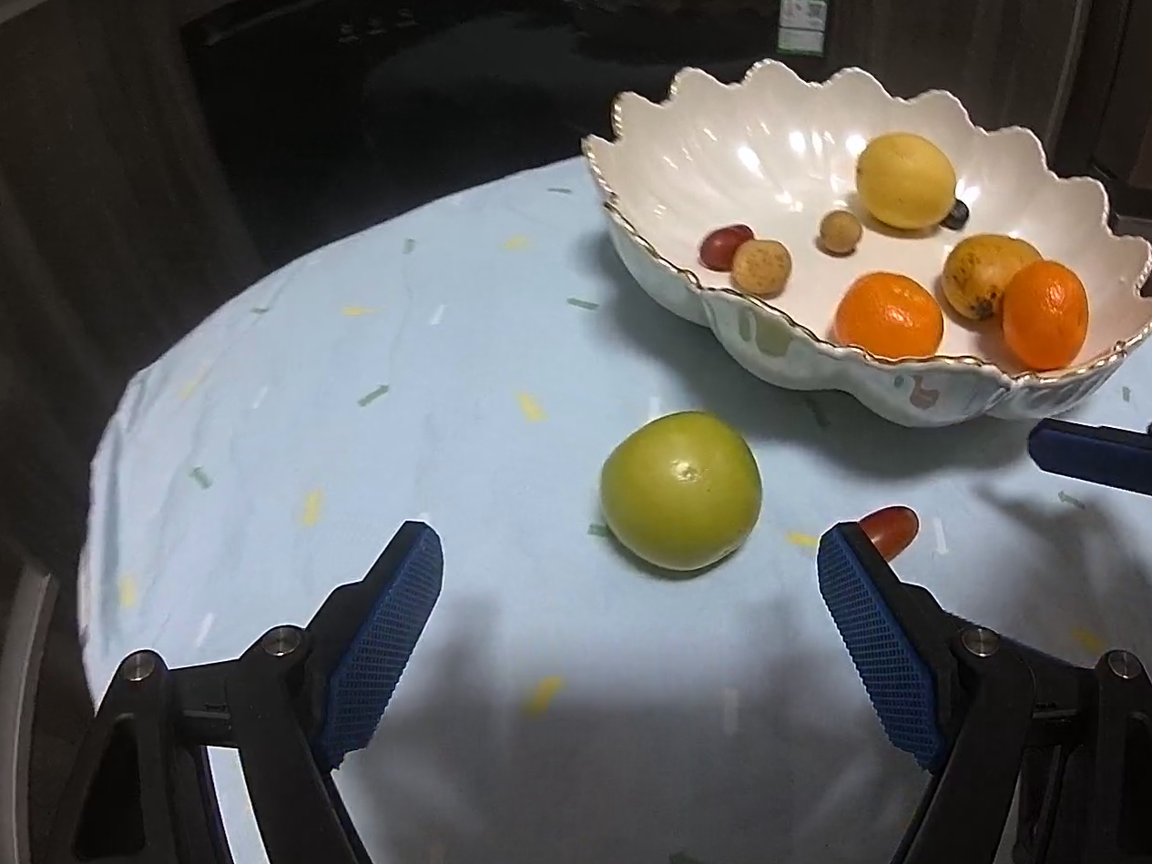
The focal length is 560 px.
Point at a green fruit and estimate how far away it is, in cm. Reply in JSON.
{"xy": [683, 484], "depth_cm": 14.8}
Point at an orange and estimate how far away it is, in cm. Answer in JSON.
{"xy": [886, 316], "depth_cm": 19.3}
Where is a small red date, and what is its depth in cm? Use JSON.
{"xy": [718, 246], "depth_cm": 25.4}
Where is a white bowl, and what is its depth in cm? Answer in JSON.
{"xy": [764, 152], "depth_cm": 31.8}
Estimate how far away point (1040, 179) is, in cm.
25.7
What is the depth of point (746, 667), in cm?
14.9
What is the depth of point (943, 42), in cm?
41.2
